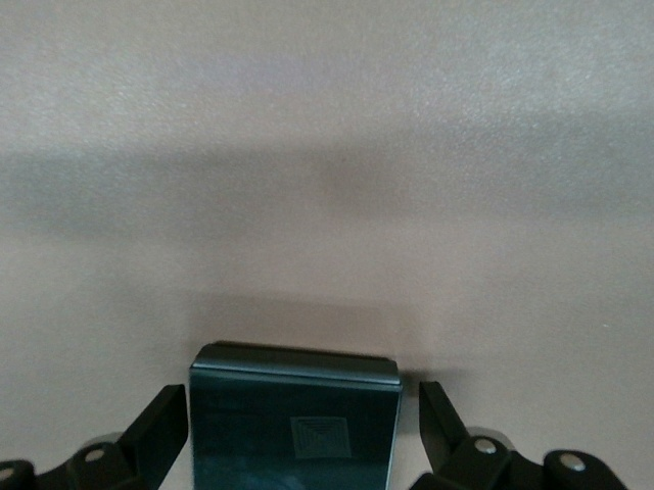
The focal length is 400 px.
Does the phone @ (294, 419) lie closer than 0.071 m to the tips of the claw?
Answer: yes
